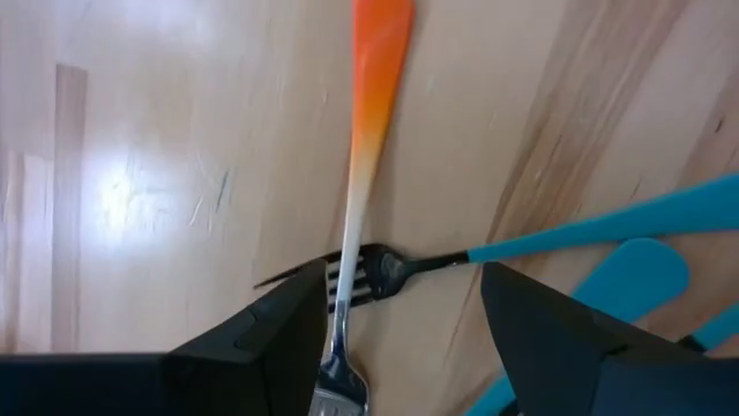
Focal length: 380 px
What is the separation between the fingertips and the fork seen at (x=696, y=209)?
Around 8.2 cm.
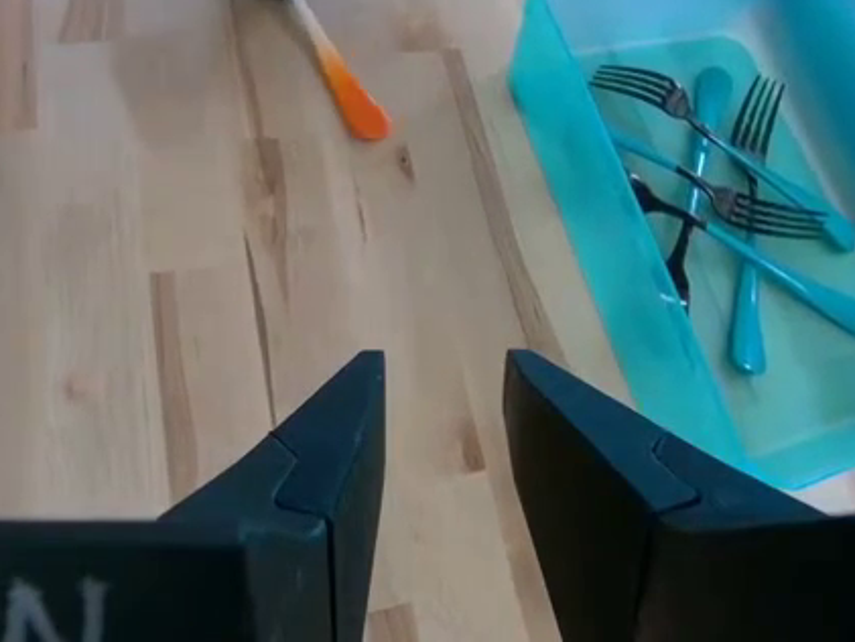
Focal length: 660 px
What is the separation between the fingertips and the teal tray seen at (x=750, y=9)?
Around 39.2 cm.
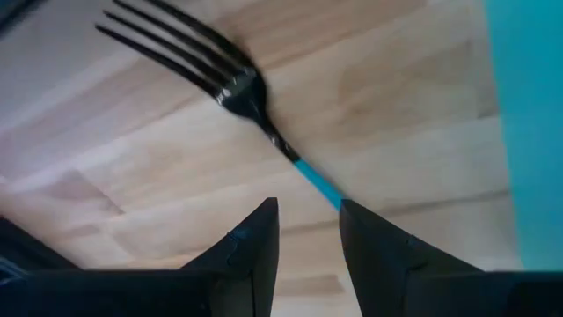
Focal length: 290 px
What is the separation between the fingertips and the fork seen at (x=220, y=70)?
Around 6.1 cm.
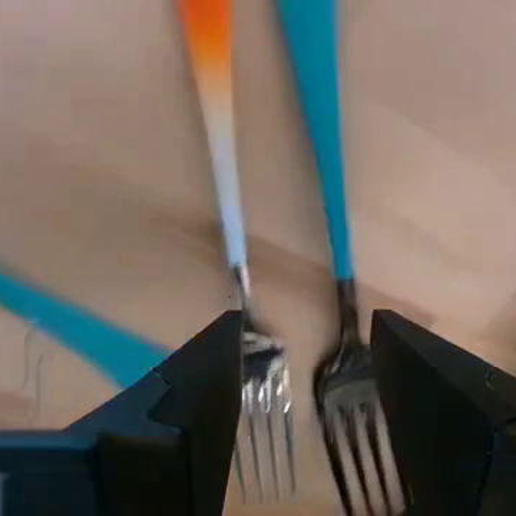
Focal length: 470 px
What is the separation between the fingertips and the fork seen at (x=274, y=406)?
Around 5.2 cm.
